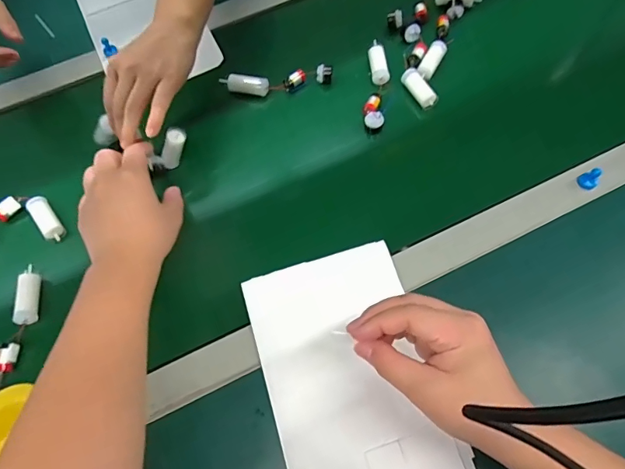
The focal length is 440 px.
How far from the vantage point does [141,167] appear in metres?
0.434

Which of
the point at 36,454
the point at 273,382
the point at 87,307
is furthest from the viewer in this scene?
the point at 273,382

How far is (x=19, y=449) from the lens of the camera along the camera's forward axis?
264mm

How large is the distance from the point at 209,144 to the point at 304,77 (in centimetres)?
15.0

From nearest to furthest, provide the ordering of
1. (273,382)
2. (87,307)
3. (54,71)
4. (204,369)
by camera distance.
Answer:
(87,307)
(273,382)
(204,369)
(54,71)

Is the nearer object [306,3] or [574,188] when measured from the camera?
[574,188]

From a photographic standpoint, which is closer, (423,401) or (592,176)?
(423,401)

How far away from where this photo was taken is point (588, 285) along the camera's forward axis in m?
0.455

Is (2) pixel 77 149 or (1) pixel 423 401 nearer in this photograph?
(1) pixel 423 401

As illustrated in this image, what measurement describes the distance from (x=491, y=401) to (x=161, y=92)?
40.4 centimetres

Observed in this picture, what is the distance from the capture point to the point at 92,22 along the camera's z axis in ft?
2.107

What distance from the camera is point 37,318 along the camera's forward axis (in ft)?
1.491

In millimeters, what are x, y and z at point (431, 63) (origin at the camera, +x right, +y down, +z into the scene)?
(147, -212, 549)

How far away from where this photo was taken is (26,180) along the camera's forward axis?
655 mm

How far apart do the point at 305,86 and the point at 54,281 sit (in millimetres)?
378

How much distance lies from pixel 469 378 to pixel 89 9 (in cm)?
70.1

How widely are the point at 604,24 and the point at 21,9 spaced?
3.302 ft

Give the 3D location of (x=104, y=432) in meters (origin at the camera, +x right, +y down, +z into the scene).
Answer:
(-0.140, 0.133, 0.299)

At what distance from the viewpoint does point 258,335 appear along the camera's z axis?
0.423 metres

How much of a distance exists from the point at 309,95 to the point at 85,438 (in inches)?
18.04

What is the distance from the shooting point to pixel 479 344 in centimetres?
29.8

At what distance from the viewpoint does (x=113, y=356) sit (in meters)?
0.331

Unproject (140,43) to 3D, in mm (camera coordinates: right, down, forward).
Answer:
(-176, -195, 452)
